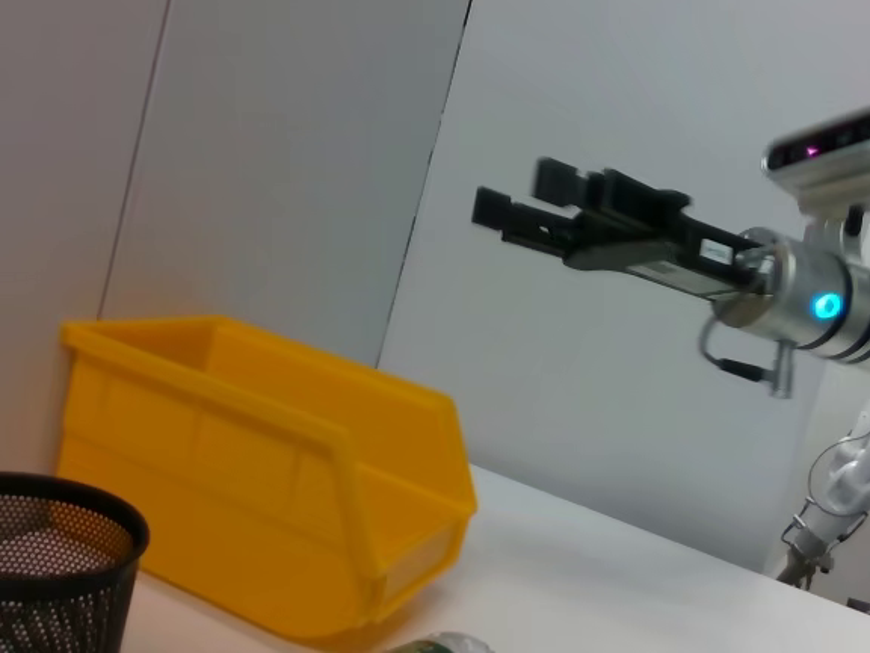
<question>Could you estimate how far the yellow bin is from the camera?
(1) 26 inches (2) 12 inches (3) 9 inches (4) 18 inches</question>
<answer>(4) 18 inches</answer>
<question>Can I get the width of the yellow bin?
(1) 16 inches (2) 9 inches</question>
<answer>(2) 9 inches</answer>
